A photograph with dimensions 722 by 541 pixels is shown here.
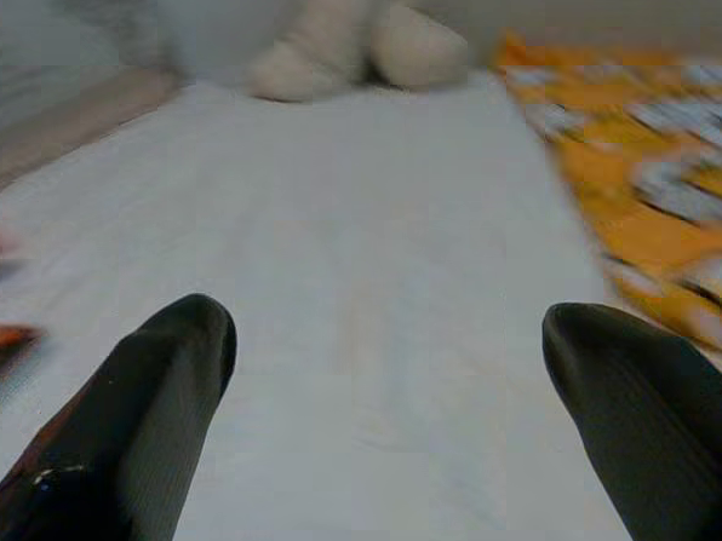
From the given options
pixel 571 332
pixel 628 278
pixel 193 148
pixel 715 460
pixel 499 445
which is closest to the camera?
pixel 715 460

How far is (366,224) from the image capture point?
55.9 cm

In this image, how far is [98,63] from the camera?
0.951 metres

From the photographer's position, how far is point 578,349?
9.0 centimetres

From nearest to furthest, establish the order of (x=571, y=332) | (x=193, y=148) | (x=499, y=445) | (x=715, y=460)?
(x=715, y=460) < (x=571, y=332) < (x=499, y=445) < (x=193, y=148)

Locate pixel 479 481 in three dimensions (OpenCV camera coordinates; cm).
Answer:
(6.7, 11.9, 27.7)

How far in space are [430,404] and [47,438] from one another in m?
0.288

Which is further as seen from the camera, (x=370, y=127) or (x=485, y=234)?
(x=370, y=127)

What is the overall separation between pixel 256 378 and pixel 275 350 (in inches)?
1.25

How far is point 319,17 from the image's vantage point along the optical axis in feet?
3.307

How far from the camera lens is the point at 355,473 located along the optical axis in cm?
28.2

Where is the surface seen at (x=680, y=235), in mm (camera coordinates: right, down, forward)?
(319, -35, 495)

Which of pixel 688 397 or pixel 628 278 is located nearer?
pixel 688 397

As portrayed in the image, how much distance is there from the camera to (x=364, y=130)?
857 mm

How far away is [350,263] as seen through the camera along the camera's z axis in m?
0.485

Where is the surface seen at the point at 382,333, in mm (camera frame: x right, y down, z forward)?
(17, 50, 390)

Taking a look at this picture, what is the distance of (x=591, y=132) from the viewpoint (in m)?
0.801

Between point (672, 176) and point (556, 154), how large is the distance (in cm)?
16.6

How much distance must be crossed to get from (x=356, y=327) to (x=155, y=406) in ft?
1.097

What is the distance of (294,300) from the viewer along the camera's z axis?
0.430 m

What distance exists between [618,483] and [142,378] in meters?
0.074

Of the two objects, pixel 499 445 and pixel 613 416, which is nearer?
pixel 613 416

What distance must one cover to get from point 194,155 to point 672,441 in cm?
82.7
